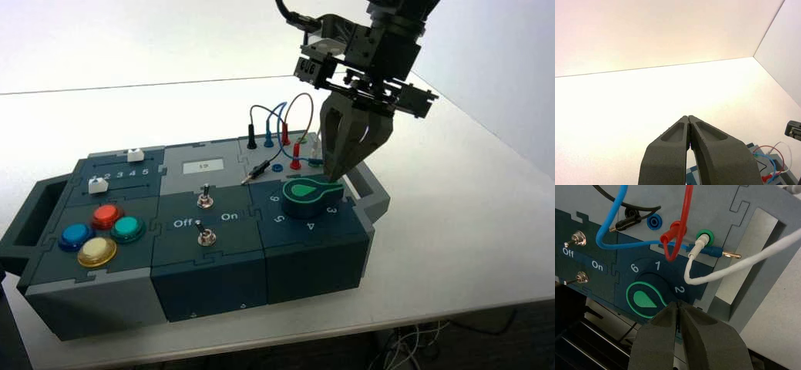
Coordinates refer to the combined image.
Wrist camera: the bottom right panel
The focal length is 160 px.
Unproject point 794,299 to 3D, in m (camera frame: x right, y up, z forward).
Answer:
(0.149, -0.028, 0.218)

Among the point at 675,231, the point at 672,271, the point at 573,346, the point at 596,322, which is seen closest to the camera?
the point at 675,231

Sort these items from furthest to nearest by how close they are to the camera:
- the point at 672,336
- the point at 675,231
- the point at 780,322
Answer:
the point at 780,322, the point at 675,231, the point at 672,336

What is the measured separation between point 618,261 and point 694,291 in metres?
0.087

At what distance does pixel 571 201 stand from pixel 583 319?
317mm

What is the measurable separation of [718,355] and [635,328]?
427 mm

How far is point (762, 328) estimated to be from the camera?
250mm

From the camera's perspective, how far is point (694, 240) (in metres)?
0.135

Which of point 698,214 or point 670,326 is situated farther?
point 698,214

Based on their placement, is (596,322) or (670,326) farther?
(596,322)

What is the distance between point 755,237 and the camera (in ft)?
0.662

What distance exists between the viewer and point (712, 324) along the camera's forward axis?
92 mm

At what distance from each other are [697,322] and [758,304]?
74 mm

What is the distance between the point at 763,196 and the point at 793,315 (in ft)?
0.608

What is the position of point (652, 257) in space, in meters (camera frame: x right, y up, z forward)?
(-0.025, 0.019, 0.158)

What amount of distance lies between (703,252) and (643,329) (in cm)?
7.6

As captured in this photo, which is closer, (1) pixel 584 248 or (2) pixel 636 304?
(2) pixel 636 304

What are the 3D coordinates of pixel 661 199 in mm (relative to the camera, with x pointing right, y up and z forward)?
(-13, 63, 130)

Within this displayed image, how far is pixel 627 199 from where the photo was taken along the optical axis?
5.49 inches

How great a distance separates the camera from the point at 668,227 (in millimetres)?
138

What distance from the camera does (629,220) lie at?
13.9 cm

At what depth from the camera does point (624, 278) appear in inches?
7.13

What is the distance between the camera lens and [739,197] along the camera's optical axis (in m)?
0.113
